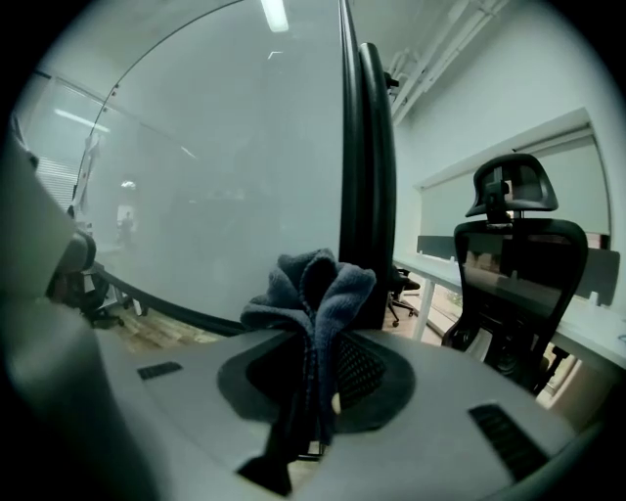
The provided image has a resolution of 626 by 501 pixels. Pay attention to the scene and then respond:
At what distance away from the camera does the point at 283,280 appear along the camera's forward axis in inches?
4.16

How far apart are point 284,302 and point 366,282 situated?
0.196ft

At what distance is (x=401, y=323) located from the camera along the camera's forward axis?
5.825ft

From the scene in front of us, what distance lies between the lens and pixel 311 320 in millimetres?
94

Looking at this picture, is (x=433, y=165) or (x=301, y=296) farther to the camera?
(x=433, y=165)

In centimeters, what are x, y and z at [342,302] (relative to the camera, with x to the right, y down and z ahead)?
(1.5, 3.3, 9.0)

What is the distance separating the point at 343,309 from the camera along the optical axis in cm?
8.9

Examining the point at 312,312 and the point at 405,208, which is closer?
the point at 312,312

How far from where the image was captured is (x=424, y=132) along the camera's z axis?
145.2 cm

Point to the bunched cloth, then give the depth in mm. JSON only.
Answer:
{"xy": [311, 289], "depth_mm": 105}

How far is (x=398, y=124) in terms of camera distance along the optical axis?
1796mm

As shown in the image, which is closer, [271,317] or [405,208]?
[271,317]

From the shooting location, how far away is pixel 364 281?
0.094 metres

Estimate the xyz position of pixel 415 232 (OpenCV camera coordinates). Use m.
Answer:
(1.436, -0.272, 1.973)

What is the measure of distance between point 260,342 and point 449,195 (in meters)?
2.188

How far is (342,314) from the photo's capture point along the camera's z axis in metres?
0.089

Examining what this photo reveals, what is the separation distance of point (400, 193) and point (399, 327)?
1.889 meters

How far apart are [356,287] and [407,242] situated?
2.310m
